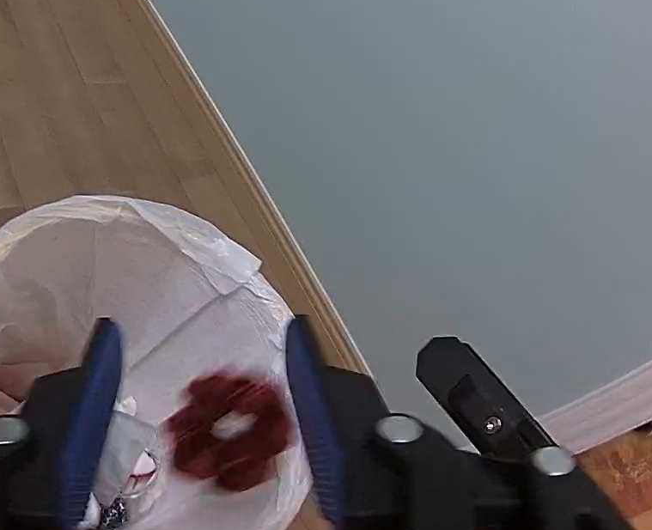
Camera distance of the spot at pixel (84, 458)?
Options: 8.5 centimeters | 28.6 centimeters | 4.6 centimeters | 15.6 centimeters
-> 8.5 centimeters
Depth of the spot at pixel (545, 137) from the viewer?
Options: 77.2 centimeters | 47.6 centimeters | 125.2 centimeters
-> 77.2 centimeters
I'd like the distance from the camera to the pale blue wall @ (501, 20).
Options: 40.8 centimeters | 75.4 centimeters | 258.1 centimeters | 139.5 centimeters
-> 75.4 centimeters
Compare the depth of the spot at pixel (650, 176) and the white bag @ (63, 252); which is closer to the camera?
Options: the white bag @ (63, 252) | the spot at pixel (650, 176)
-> the white bag @ (63, 252)
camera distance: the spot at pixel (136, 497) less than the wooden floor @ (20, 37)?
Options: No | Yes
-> Yes
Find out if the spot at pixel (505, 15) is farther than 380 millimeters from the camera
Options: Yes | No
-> Yes
